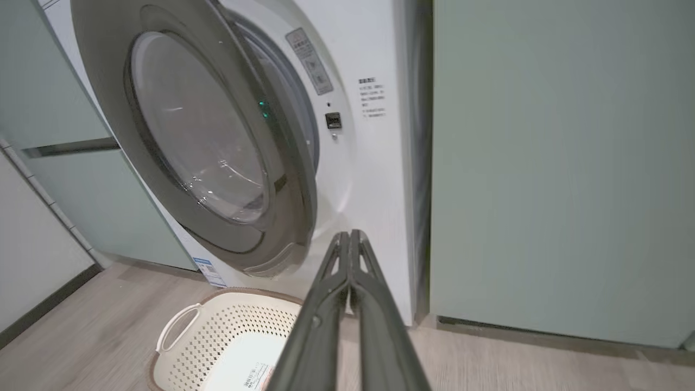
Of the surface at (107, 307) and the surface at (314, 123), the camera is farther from the surface at (107, 307).
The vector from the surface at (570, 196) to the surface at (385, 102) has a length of 263 millimetres.
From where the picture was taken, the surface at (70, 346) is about 742 millimetres away.
